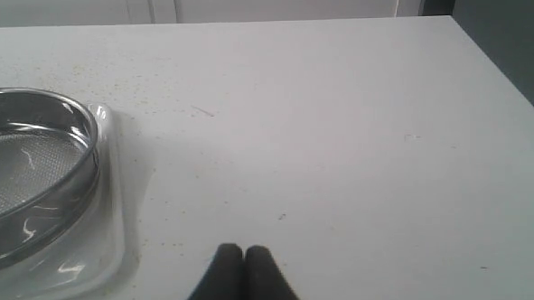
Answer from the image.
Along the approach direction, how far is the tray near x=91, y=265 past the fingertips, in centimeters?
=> about 17.6 cm
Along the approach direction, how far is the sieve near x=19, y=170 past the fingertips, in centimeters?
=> about 26.8 cm
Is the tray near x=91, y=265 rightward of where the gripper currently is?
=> nope
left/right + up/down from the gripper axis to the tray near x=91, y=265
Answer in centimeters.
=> 10.7 cm to the left, 11.1 cm down
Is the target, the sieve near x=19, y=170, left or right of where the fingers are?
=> left
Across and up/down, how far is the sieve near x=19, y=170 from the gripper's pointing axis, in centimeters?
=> 19.3 cm to the left, 7.3 cm down
